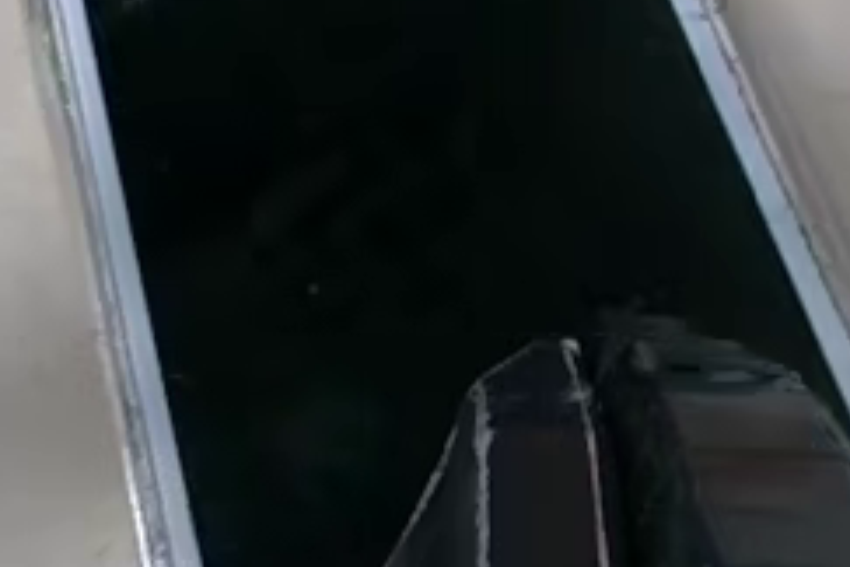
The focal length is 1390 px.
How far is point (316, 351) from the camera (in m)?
0.105
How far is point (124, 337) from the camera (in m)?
0.107
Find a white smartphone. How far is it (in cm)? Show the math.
Pixel: (400, 106)
Edges: (105, 354), (743, 85)
Size in the image = √((743 - 105)² + (354 - 85)²) = 692 px
Real size ≈ 5.5 cm
Distance from the camera = focal length · real size / size in the image = 1390 · 5.5 / 692 = 11.0 cm
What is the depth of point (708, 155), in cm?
10.9
